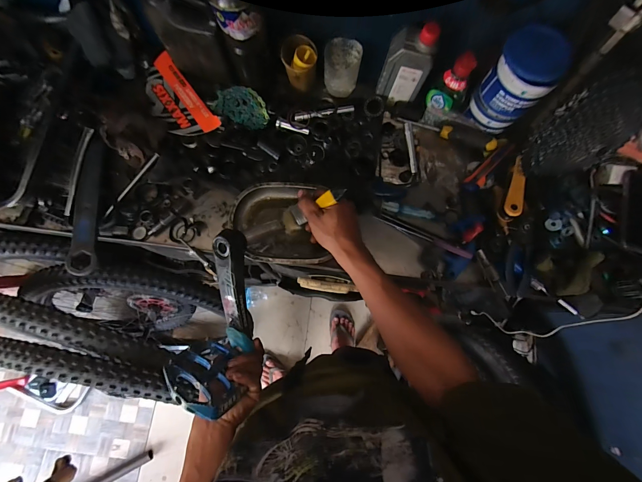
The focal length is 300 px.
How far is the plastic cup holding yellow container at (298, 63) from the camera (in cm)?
58.2
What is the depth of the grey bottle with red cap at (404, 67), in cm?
55.8
